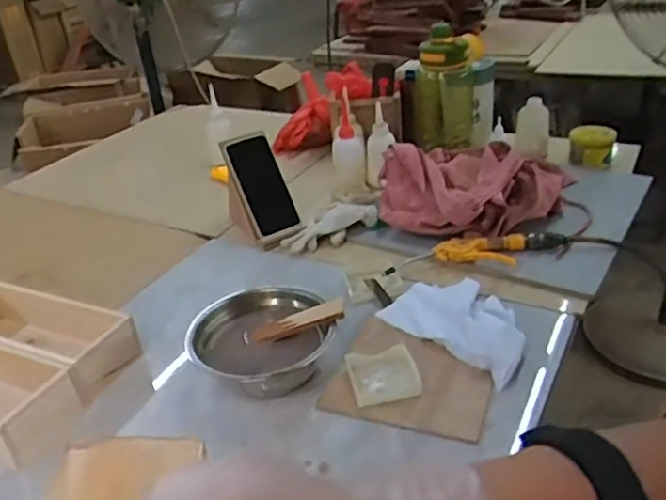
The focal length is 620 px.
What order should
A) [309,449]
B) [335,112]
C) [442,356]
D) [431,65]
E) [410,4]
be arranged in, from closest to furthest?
[309,449]
[442,356]
[431,65]
[335,112]
[410,4]

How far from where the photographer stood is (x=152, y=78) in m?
1.967

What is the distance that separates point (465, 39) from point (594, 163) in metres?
0.363

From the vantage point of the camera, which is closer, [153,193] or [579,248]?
[579,248]

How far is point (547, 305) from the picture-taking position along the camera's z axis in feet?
2.787

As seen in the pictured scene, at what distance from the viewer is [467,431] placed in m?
0.658

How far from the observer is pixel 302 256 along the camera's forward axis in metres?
1.009

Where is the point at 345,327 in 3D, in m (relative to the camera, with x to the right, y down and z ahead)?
(0.017, 0.103, 0.823)

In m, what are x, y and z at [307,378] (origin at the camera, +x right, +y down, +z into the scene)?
(-0.031, 0.152, 0.733)

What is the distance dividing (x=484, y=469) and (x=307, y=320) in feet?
1.606

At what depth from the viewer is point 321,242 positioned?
1.019 metres

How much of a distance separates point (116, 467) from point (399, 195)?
801 mm

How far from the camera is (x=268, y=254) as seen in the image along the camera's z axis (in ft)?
3.358

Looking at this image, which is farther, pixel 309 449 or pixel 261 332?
pixel 261 332

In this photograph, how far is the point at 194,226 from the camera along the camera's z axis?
1.158 metres

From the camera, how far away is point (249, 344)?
76.1cm

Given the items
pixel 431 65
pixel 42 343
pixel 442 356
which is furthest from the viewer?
pixel 431 65

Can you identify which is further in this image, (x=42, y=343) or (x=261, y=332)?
(x=42, y=343)

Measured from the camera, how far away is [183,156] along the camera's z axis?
4.629ft

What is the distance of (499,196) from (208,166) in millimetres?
675

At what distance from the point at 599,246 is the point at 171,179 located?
858 mm

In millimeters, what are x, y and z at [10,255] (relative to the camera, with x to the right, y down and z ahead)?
(-574, 9, 1108)

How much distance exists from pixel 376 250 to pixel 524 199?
25.7cm
